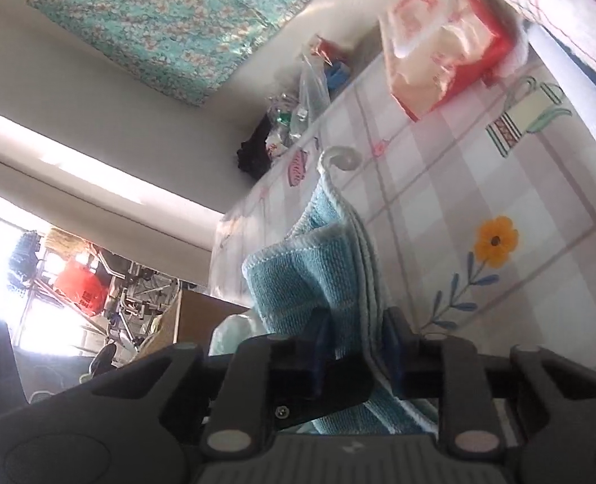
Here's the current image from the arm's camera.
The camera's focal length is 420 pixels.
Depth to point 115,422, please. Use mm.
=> 63
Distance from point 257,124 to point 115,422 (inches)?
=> 86.9
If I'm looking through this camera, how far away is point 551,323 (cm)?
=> 20.2
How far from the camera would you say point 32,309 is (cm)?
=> 249.4
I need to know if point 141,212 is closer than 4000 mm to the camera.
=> Yes.
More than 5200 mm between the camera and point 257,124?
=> No.
